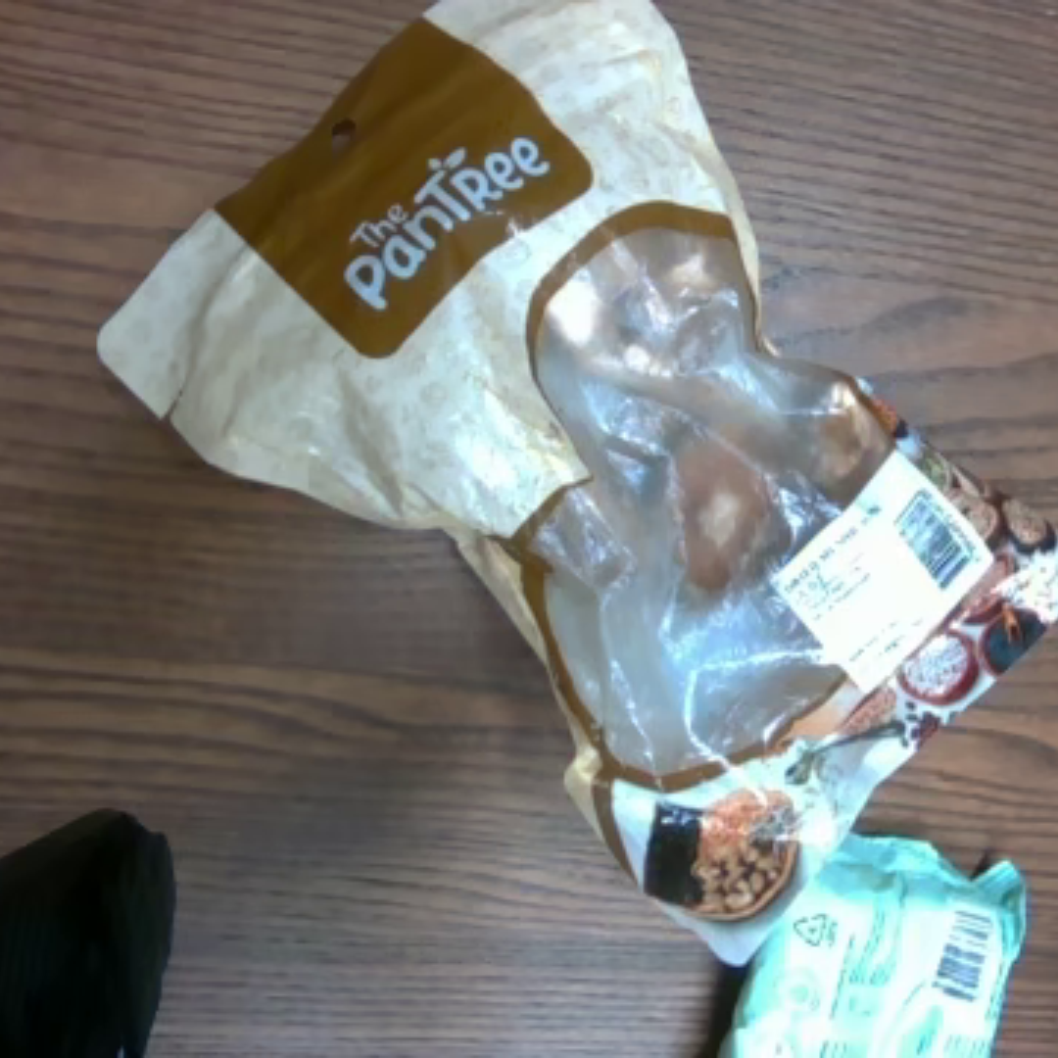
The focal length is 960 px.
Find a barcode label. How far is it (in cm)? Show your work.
Pixel: (971, 938)
Endpoints: (952, 998), (980, 914)
Size in pixels = √((980 − 952)² + (998 − 914)²) = 89 px
True size ≈ 2.4 cm
Distance = focal length × true size ÷ size in pixels = 960 × 2.4 ÷ 89 = 25.9 cm
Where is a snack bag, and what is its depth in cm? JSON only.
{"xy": [433, 336], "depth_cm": 20.0}
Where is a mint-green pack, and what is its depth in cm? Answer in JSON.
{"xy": [891, 950], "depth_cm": 25.9}
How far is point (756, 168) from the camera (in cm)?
25.9
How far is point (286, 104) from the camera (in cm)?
23.8
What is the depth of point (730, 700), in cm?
23.1
